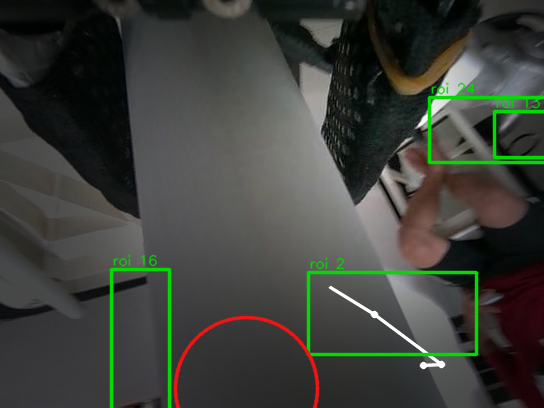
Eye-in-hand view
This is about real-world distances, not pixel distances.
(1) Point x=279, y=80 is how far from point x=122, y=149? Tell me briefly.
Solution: Close to 3.4 cm.
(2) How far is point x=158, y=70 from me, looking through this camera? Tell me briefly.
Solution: 6.1 cm from the camera.
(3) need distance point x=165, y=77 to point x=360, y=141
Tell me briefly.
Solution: roughly 3.7 cm
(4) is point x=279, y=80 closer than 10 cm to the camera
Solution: yes
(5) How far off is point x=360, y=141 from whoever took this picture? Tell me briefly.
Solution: It's 6.6 cm away.
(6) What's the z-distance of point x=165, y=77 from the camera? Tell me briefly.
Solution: Depth: 6.0 cm.
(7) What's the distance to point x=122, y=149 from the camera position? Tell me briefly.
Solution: About 6.8 cm.
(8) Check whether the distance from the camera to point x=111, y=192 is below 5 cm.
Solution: no
